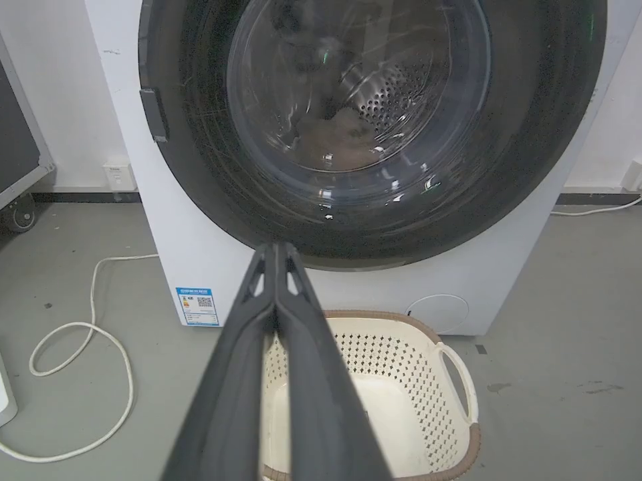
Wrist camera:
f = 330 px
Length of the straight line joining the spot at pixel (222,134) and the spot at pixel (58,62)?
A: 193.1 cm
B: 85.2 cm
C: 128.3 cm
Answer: B
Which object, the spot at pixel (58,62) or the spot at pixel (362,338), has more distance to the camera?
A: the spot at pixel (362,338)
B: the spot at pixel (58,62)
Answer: B
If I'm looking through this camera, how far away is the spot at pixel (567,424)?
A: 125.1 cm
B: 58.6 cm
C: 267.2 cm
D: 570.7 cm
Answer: B
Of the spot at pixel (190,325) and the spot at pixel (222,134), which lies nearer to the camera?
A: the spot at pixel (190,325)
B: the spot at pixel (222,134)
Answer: B
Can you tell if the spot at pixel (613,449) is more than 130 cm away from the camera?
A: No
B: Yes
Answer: A
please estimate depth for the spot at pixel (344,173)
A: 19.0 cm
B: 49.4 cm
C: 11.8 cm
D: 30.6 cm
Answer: B
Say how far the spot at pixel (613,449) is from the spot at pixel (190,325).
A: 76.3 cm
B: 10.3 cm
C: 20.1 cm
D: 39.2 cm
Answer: A
